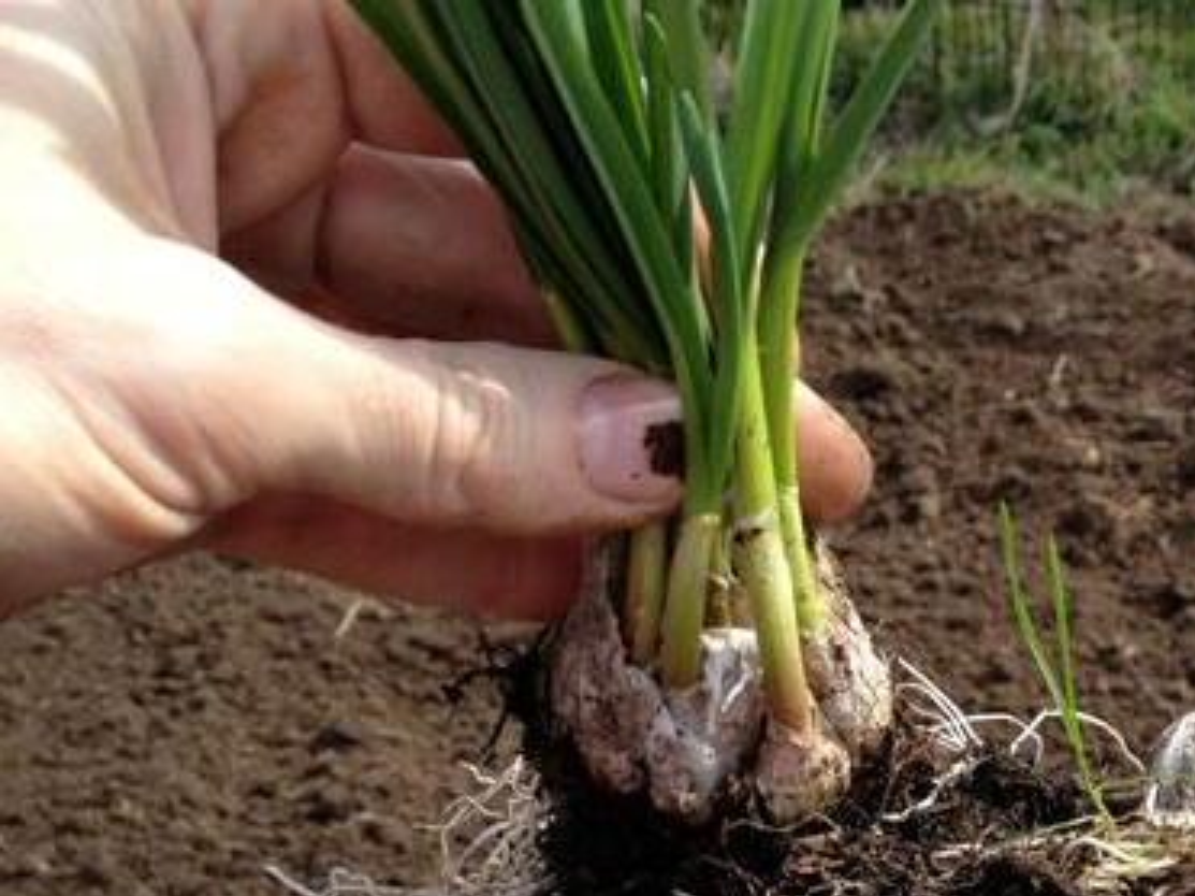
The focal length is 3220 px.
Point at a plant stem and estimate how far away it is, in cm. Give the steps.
Position in the image: (764, 552)
Edge pixels: (742, 340), (797, 733)
Span in the image = √((797 − 742)² + (733 − 340)²) = 397 px
Real span ≈ 5.0 cm
Depth = focal length × real span ÷ span in the image = 3220 × 5.0 ÷ 397 = 40.6 cm
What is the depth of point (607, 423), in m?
0.40
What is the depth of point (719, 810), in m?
0.42
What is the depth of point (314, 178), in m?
0.47
